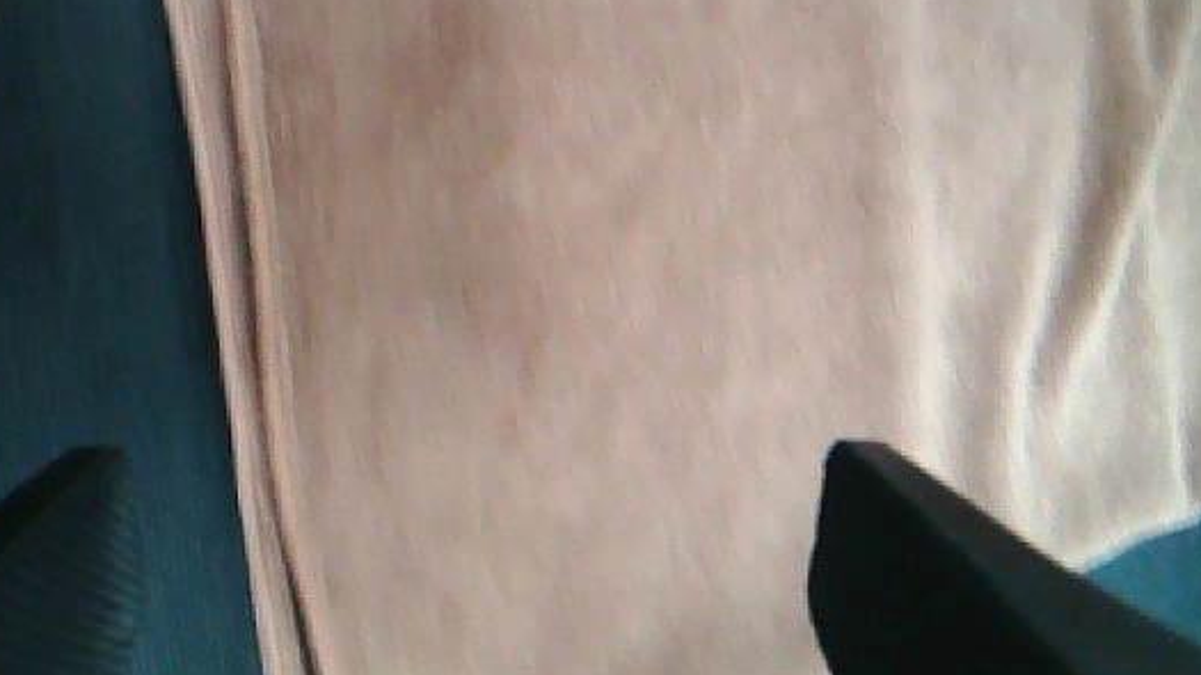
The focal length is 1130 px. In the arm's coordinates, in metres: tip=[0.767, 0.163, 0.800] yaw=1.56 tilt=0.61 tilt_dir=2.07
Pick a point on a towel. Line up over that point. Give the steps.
Towel: pixel (664, 257)
Where the gripper would land: (246, 398)
Gap right in the picture ≈ 0.087 m
Gap up in the picture ≈ 0.019 m
Picture right, in the arm's axes = (cos(yaw), sin(yaw)) = (cos(1.56), sin(1.56)) = (0.011, 1.000)
Picture up, in the arm's axes = (-sin(yaw), cos(yaw)) = (-1.000, 0.011)
Move = gap right * picture right + gap up * picture up = 0.087 * (0.011, 1.000) + 0.019 * (-1.000, 0.011) = (-0.018, 0.087) m
Goal = tip + move = (0.767, 0.163) + (-0.018, 0.087) = (0.749, 0.250) m
Length of the move = sqrt((-0.018)^2 + 0.087^2) = 0.089 m
Lined up before moving (within 0.02 m)? 0.089 >= 0.02, so no
